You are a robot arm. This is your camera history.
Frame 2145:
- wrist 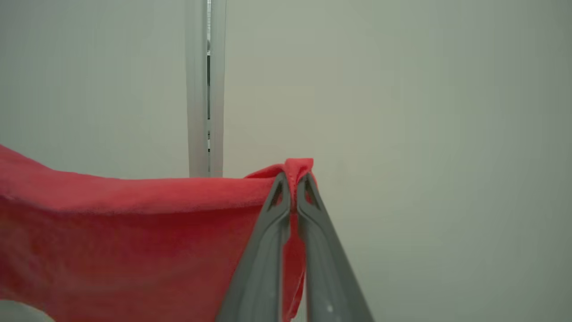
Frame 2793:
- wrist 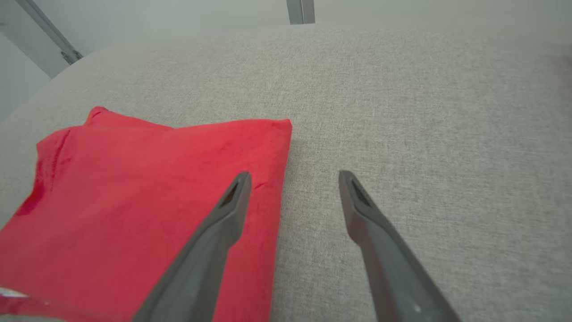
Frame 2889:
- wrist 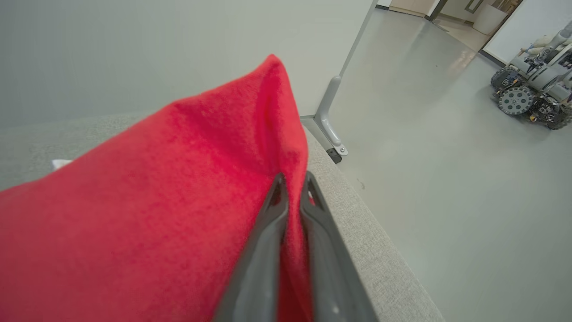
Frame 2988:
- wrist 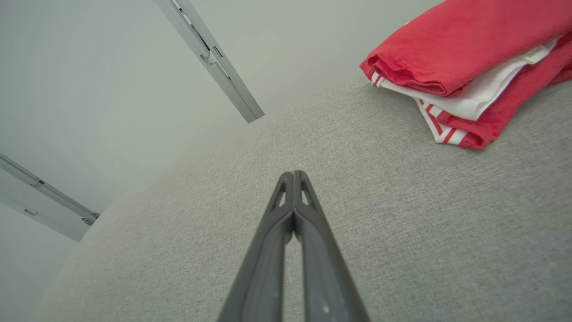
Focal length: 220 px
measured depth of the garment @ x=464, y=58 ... 0.168 meters.
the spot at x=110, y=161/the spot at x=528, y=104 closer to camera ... The spot at x=528, y=104.
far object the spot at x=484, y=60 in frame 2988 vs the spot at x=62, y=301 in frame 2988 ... The spot at x=62, y=301 in frame 2988.
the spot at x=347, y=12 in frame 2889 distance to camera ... 0.616 meters.
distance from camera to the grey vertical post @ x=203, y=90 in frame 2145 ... 0.474 meters.
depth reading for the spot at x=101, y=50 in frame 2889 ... 0.407 meters.
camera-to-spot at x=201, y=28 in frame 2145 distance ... 0.433 meters.
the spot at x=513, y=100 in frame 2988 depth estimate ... 0.160 meters.
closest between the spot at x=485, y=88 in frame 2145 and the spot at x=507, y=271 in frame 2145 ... The spot at x=485, y=88 in frame 2145.
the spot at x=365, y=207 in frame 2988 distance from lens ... 0.184 meters.
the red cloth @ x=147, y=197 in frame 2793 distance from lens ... 0.140 meters.
